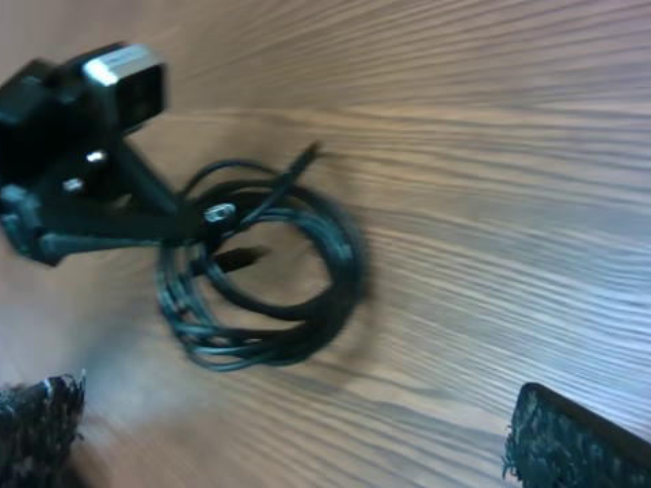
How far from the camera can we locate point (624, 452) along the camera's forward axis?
67 millimetres

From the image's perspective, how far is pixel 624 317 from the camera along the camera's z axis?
7.77 inches

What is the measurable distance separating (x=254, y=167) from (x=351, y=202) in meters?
0.108

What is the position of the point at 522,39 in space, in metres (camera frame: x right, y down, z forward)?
(0.114, -0.119, 0.260)

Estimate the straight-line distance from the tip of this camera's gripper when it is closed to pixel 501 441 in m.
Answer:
0.157

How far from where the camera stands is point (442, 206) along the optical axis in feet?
0.855

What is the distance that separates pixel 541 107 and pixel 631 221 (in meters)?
0.077

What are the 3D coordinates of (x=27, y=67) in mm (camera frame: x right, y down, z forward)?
(-144, -86, 204)

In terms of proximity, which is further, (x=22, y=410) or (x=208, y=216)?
(x=208, y=216)

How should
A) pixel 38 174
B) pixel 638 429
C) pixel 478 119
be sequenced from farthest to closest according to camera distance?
pixel 478 119, pixel 38 174, pixel 638 429

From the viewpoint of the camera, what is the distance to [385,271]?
0.270 metres

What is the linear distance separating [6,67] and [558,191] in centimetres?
94.4

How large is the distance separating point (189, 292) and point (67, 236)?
0.069 m

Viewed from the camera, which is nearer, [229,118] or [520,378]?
[520,378]

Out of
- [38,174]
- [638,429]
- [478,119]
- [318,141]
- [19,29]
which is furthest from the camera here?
[19,29]

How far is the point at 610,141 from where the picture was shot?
8.63 inches

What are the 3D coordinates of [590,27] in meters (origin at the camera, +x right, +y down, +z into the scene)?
(0.141, -0.115, 0.240)

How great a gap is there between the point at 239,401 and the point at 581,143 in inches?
10.35

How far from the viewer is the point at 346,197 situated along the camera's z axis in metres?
0.304

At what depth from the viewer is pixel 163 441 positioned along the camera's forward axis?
34.4cm

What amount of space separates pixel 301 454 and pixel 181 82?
0.406 m

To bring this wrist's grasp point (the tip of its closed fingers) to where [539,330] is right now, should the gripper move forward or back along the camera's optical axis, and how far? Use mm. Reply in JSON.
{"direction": "forward", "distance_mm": 120}

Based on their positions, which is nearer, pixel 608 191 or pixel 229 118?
pixel 608 191

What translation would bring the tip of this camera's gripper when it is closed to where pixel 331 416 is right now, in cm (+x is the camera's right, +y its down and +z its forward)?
(0.9, 6.9, 17.0)

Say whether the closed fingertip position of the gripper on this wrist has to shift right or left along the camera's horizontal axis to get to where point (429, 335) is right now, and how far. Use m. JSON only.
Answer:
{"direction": "right", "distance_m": 0.062}

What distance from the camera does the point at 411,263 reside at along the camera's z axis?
0.262m

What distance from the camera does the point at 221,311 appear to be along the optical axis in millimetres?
343
